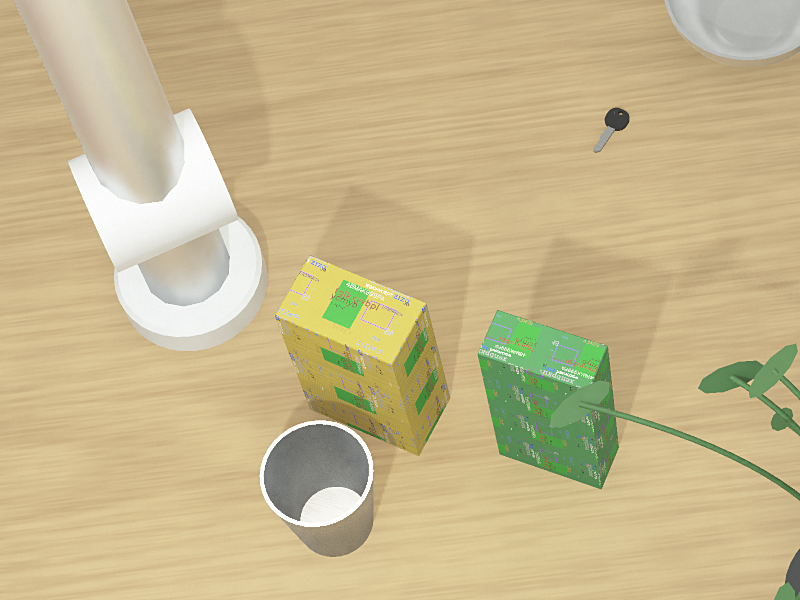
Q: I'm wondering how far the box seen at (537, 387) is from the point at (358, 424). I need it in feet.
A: 0.7 feet
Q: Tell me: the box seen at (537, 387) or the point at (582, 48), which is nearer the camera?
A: the box seen at (537, 387)
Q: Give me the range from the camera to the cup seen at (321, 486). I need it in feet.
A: 6.3 feet
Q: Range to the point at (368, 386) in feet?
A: 6.0 feet
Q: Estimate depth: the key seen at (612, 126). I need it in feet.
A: 6.7 feet
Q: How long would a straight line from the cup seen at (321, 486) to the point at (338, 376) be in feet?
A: 0.4 feet
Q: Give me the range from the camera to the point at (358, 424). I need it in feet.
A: 6.3 feet
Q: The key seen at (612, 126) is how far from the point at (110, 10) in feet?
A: 1.7 feet
